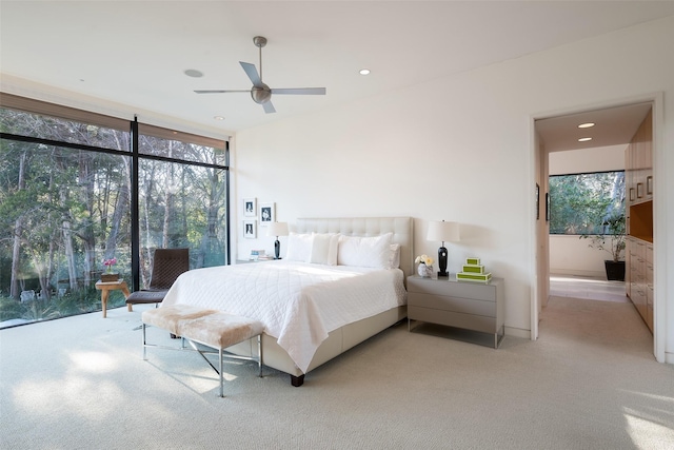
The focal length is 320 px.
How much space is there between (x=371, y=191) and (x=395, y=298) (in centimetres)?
160

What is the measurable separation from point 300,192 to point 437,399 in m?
3.86

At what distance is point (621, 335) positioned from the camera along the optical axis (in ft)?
11.5

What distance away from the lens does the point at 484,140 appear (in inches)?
147

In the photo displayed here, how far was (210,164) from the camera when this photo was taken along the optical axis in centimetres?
617

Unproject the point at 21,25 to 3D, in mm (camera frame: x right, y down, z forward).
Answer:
(-2848, -1797, 2900)

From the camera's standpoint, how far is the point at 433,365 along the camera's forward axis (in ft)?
9.31

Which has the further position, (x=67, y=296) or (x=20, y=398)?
(x=67, y=296)

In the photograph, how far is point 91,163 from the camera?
4.66m

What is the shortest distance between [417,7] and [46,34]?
3.43m

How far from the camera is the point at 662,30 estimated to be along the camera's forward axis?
2855mm

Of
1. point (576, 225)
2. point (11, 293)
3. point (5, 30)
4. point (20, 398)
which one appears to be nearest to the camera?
point (20, 398)

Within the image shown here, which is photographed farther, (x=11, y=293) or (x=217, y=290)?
(x=11, y=293)

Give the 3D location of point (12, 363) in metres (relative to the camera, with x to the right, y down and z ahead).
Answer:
(-2.96, 1.26, 2.92)

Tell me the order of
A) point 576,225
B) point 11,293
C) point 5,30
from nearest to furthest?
1. point 5,30
2. point 11,293
3. point 576,225

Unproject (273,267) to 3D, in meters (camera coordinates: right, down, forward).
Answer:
(-0.77, 0.51, 3.87)

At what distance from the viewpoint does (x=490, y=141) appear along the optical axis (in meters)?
3.69

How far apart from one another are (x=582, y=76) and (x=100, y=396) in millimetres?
5071

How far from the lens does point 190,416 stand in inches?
83.3

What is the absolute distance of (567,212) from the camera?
25.0 feet

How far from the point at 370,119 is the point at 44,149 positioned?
14.4 ft

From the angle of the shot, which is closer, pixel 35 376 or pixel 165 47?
pixel 35 376

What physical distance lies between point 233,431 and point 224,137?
556cm
